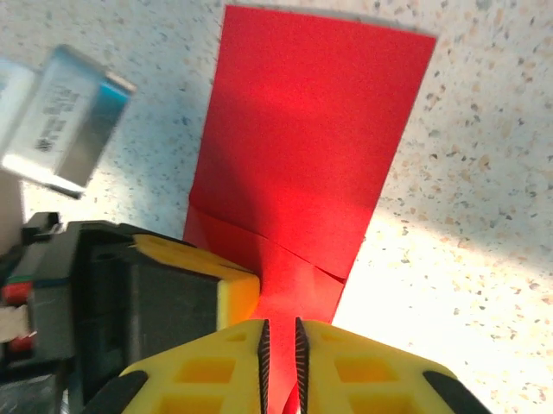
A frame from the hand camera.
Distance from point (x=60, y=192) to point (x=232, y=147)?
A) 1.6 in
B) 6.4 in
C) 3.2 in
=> C
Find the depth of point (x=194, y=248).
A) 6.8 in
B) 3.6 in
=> A
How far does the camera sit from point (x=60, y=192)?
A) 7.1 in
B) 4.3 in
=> B
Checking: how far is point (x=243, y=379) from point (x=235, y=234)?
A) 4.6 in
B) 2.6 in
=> A
